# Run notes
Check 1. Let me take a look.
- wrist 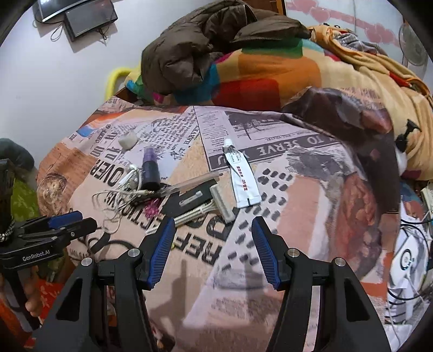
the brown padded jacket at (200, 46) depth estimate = 281 millimetres
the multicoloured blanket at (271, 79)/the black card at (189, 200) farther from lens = the multicoloured blanket
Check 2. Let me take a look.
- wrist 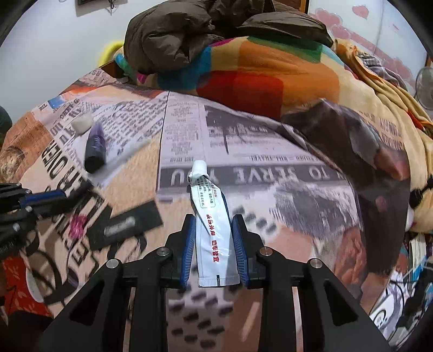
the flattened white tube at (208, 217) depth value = 125 millimetres
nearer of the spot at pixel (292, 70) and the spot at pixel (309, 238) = the spot at pixel (309, 238)
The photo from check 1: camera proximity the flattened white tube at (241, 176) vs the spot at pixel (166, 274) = the spot at pixel (166, 274)
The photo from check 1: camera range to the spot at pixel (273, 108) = 318 millimetres
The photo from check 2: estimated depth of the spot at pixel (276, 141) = 181 millimetres
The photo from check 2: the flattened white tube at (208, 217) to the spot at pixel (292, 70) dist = 270 millimetres
